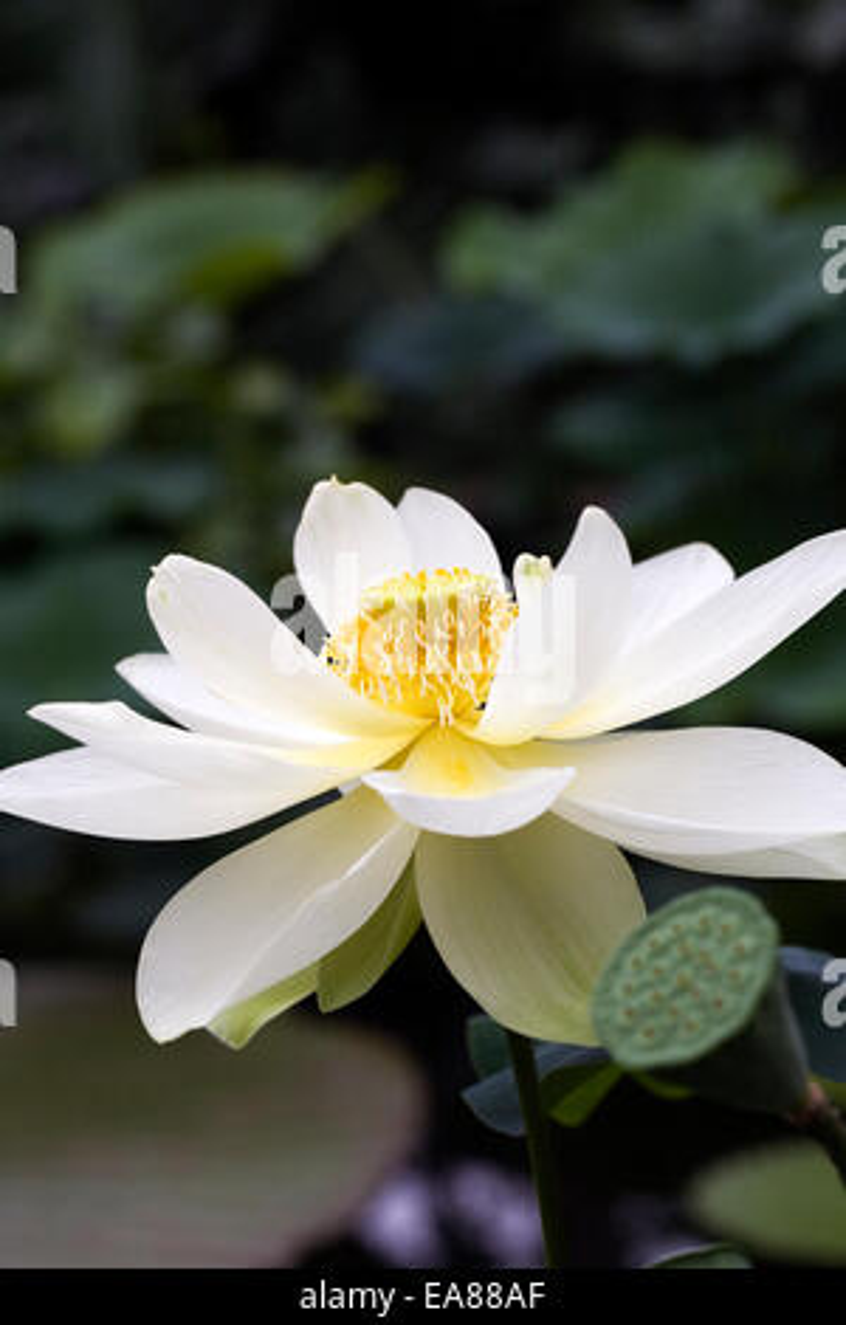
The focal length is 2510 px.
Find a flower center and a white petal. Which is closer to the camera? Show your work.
Flower center: at (424, 644), depth ≈ 78.1 cm
White petal: at (198, 754), depth ≈ 69.7 cm
Comparison: 69.7 < 78.1
Answer: white petal
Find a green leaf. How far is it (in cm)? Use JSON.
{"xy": [658, 255], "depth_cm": 238.4}
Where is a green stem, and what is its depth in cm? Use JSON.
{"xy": [540, 1148], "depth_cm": 62.1}
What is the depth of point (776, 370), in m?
2.272
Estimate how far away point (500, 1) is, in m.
3.270
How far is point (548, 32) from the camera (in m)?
3.279
